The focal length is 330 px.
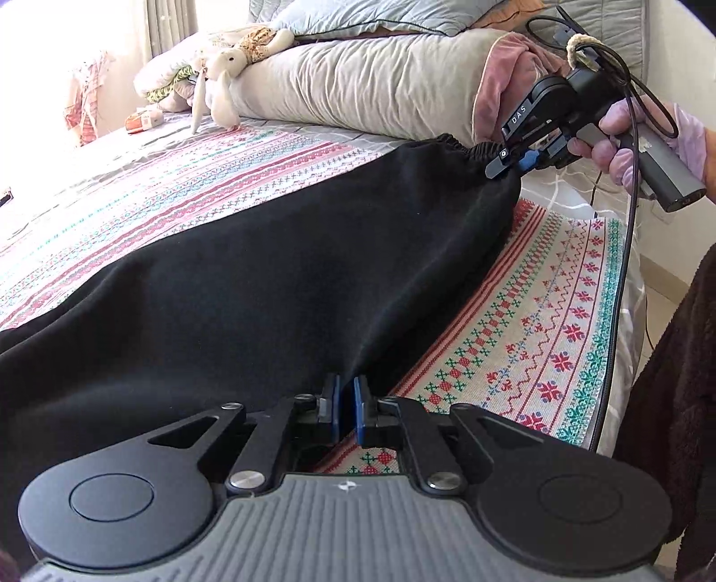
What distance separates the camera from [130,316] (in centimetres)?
18.2

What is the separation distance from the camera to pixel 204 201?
371mm

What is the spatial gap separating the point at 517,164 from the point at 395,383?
0.258 metres

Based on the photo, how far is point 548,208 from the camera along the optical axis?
0.343 metres

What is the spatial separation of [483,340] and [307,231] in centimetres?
15.1

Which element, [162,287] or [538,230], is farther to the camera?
[538,230]

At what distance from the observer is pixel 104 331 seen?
0.170m

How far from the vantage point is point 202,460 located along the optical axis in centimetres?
6.4

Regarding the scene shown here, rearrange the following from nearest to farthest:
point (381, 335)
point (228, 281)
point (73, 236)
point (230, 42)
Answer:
1. point (381, 335)
2. point (228, 281)
3. point (73, 236)
4. point (230, 42)

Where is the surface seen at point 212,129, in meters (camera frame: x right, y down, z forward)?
(-0.327, -0.422, 0.672)

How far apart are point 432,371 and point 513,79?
427 mm

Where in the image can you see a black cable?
(627, 251)

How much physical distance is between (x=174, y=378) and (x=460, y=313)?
184 mm

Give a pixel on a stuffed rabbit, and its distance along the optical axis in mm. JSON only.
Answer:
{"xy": [224, 85], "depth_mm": 587}

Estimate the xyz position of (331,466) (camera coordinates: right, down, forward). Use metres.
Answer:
(-0.008, 0.072, 0.137)

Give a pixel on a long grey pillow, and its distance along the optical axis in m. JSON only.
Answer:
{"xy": [367, 90], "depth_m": 0.454}

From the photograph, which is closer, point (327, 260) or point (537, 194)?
point (327, 260)

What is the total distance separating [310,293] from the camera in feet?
0.662

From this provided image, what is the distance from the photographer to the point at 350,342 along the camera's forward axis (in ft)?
0.595

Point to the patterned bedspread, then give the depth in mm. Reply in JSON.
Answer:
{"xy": [537, 340], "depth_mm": 198}

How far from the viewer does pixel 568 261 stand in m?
0.266

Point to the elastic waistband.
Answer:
[452, 146]
